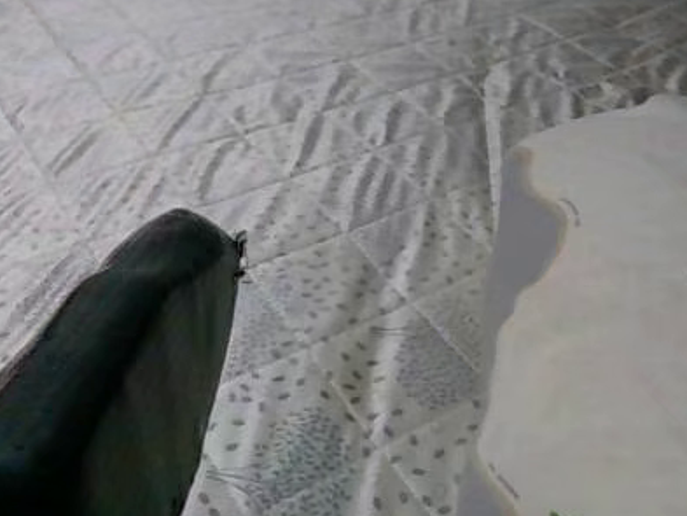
Tell me the distance between the camera and the point at (252, 23). I need it in millimeters. Just the number.
966
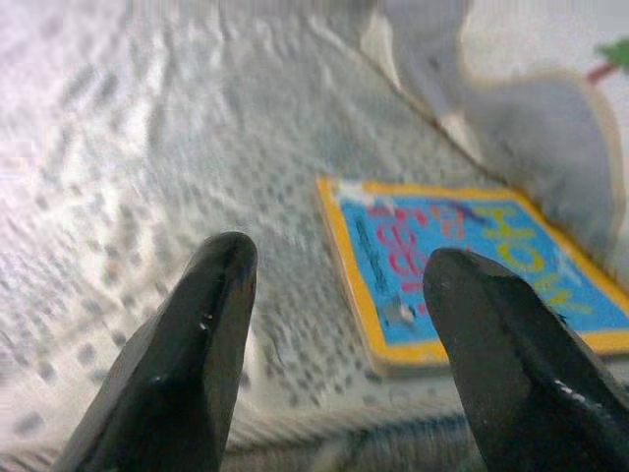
Tell me the distance between the camera and the point at (76, 86). I need it in millimeters. Just the number.
394
